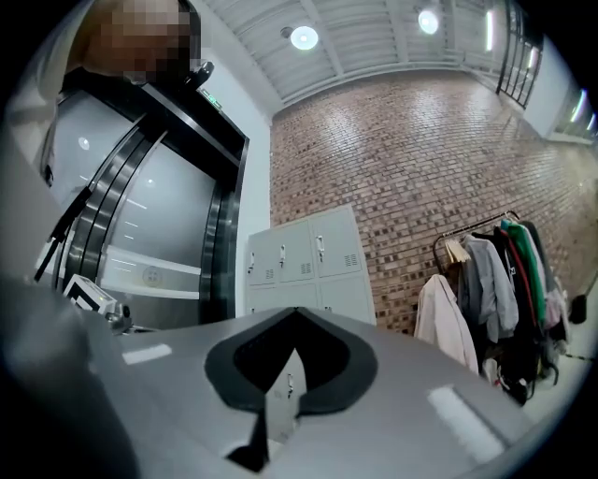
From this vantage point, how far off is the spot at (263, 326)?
70 mm
